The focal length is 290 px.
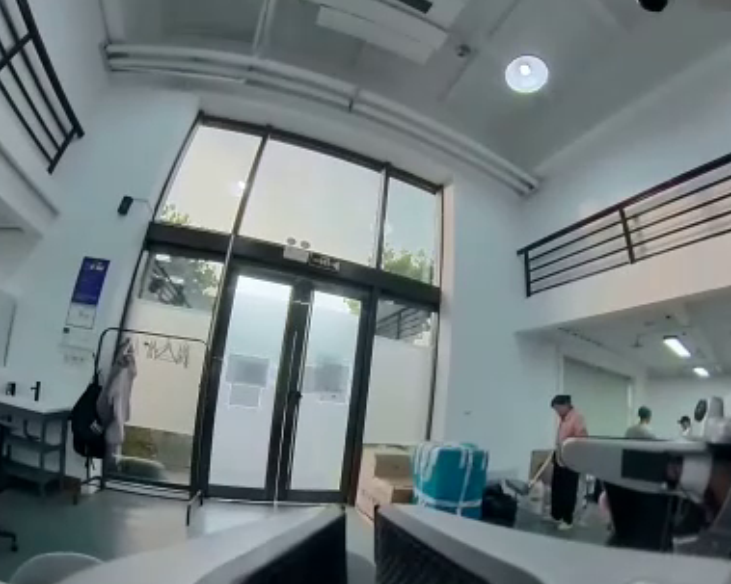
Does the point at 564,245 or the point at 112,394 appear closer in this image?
the point at 112,394

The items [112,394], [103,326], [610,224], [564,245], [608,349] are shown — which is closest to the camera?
[112,394]

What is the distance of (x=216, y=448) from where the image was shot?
228.2 cm

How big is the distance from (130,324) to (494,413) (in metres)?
4.171

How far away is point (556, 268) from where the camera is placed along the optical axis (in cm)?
355.0

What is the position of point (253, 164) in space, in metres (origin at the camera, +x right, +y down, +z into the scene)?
(-1.296, -1.558, 3.334)

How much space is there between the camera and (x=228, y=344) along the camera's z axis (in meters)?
2.637

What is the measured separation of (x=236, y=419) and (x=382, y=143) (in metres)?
3.707

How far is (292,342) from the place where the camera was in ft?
9.390

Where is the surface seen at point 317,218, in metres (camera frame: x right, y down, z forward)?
(-0.549, -0.860, 3.404)

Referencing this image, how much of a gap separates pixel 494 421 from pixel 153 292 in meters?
4.103

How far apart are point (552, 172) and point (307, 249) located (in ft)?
12.322

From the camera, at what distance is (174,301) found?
2.592 meters

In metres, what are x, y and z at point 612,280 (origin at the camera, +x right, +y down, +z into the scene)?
(2.710, -0.255, 2.749)

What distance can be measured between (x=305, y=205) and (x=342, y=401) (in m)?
2.279

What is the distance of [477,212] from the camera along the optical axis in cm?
404.2

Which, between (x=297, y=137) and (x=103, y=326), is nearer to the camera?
(x=103, y=326)

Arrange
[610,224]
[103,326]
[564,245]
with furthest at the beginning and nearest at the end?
1. [564,245]
2. [610,224]
3. [103,326]

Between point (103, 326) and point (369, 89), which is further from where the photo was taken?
point (369, 89)

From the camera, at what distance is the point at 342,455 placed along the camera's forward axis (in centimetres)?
266.4

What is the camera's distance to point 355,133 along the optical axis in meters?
3.665

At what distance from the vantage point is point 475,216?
4.005m

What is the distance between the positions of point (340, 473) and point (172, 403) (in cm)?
181.7
